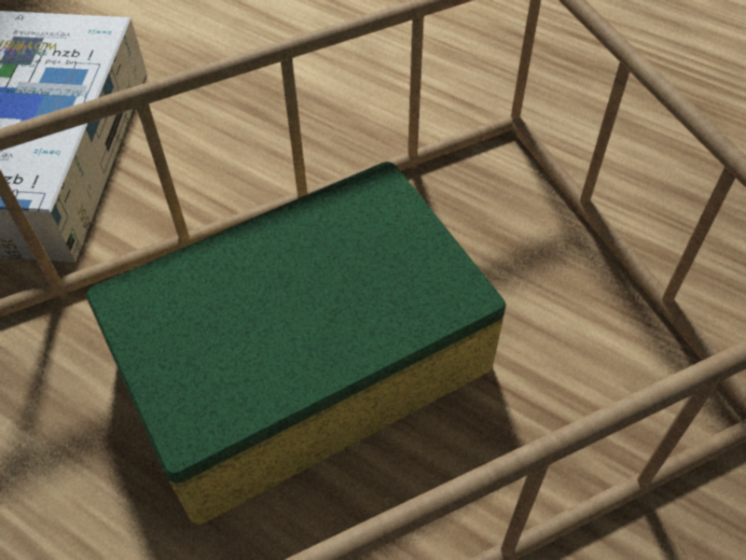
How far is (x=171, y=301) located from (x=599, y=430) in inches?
5.26

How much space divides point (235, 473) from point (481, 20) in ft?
0.829

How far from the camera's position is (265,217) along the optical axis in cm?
27.1

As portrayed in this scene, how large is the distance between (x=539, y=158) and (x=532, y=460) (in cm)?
17.8

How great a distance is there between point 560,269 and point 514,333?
34mm

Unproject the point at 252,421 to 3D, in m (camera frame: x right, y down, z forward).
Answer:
(-0.033, 0.039, 0.229)

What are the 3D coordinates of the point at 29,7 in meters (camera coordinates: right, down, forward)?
(-0.166, -0.131, 0.400)

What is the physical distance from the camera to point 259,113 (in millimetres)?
356

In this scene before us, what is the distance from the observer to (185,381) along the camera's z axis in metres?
0.236

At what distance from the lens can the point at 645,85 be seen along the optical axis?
9.99 inches

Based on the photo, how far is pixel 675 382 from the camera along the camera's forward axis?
0.624 ft

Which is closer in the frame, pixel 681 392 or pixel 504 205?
pixel 681 392

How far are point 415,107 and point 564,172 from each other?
6.5cm

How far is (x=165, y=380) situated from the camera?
237 mm

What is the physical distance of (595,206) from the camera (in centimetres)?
31.5

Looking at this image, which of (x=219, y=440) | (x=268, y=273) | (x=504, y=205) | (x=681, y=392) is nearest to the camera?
(x=681, y=392)

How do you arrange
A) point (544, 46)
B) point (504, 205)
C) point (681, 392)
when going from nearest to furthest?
point (681, 392), point (504, 205), point (544, 46)

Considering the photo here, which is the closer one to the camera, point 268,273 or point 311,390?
point 311,390

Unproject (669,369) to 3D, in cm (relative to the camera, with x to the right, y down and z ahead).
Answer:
(10.0, 3.0, 28.1)

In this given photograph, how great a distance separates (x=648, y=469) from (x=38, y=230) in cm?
21.9

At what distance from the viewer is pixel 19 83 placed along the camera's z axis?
1.062 ft

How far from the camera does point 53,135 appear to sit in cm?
30.7

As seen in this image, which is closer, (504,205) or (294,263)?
(294,263)
